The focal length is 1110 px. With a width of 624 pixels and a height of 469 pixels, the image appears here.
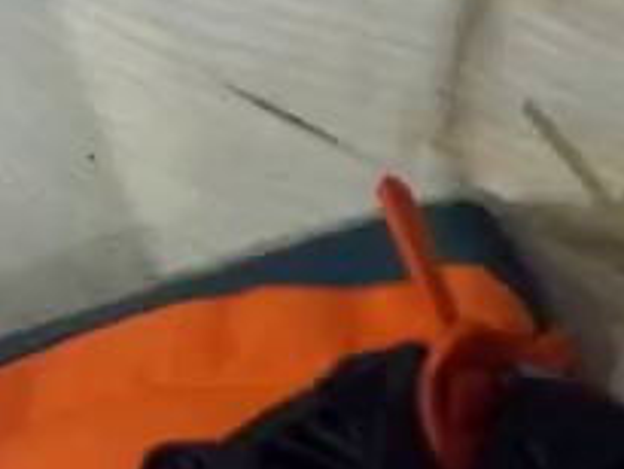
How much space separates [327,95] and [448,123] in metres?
0.03

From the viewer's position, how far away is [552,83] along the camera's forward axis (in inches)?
9.09

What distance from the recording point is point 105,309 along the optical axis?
302 mm

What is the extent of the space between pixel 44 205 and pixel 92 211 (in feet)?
0.05

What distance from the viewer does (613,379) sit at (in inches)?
9.63

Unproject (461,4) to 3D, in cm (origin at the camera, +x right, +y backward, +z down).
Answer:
(3.2, -23.5, -4.8)

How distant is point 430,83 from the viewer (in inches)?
9.60

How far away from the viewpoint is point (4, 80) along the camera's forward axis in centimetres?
29.9

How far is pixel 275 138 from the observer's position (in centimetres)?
26.7

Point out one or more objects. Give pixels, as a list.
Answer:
- bag (147,424)

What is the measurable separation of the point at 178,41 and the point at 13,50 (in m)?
0.05

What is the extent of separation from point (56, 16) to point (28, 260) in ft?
0.23

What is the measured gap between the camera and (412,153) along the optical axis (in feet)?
0.82

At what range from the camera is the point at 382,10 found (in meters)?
0.24

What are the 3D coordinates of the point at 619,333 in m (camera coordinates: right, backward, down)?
(0.068, -0.241, 0.022)
